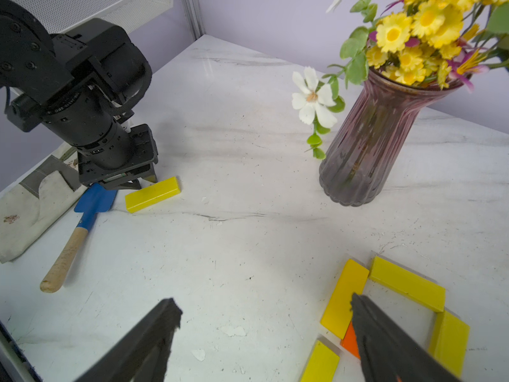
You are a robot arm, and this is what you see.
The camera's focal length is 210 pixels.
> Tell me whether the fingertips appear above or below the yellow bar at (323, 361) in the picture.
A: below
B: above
B
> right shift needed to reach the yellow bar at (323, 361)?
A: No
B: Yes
B
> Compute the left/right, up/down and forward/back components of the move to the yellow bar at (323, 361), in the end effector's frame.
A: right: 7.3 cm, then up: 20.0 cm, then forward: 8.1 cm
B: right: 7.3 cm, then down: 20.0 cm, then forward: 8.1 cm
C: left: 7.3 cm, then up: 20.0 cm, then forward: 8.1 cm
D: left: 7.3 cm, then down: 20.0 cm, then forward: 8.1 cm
B
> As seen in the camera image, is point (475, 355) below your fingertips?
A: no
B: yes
B
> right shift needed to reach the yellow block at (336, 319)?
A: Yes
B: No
A
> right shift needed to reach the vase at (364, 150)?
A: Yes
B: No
A
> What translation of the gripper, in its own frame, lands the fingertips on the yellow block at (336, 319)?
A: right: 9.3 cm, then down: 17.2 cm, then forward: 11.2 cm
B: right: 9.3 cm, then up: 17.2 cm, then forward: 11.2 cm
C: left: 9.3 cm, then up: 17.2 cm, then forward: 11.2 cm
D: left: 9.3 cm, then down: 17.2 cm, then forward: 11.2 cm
A
